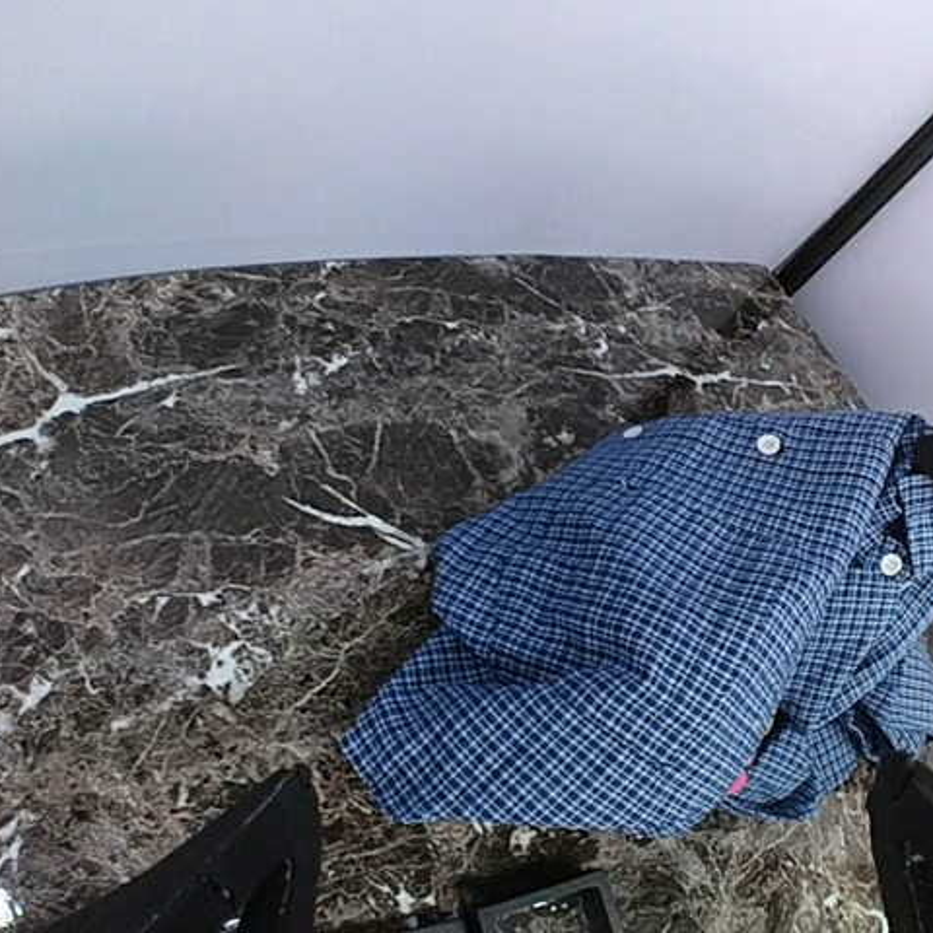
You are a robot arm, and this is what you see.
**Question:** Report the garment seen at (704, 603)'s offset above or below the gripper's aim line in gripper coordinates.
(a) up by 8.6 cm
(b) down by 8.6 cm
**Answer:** b

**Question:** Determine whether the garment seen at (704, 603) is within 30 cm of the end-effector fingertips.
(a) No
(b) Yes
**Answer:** b

